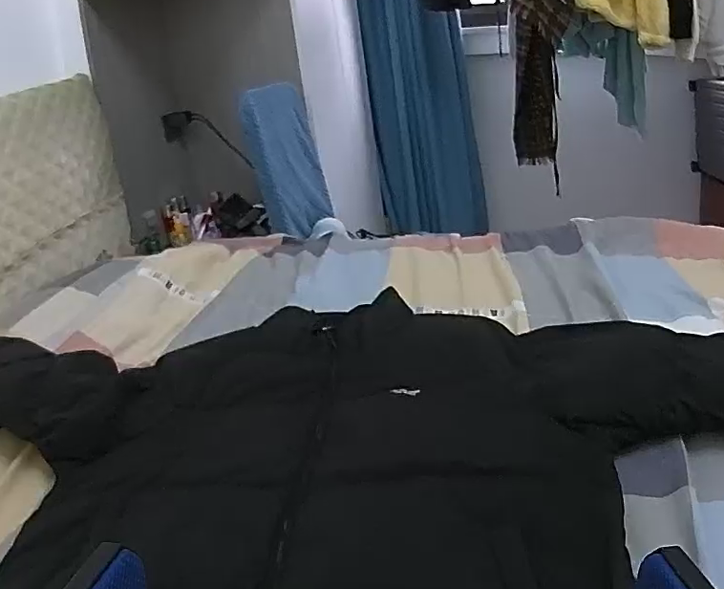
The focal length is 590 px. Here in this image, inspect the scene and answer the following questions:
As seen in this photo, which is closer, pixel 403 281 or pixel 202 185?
pixel 403 281

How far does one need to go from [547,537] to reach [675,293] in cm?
57.0

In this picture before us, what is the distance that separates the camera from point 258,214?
1641mm

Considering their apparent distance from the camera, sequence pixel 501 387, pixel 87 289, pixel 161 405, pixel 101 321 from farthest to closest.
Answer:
pixel 87 289 → pixel 101 321 → pixel 161 405 → pixel 501 387

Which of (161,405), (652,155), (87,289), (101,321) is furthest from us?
(652,155)

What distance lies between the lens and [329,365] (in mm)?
735

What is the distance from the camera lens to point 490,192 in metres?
2.528

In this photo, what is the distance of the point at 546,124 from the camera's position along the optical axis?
160.1 centimetres

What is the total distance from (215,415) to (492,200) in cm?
208.9

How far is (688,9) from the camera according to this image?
3.736ft

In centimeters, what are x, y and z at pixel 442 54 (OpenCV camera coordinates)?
(31.6, -98.5, 224.1)

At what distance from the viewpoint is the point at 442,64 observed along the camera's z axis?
2.263 meters

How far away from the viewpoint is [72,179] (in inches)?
49.86

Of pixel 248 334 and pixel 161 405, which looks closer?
pixel 161 405

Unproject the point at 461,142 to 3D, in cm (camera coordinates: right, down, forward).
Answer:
(40.7, -63.7, 237.5)

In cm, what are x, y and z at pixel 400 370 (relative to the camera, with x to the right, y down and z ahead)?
(4.6, 9.0, 69.3)

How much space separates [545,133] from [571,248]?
0.709 m

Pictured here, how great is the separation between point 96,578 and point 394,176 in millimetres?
2436

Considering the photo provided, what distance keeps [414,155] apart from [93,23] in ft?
4.633

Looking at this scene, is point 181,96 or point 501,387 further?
point 181,96

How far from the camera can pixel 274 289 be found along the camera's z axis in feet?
3.496

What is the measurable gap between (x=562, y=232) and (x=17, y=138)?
116.5 cm

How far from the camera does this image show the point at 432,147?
93.69 inches
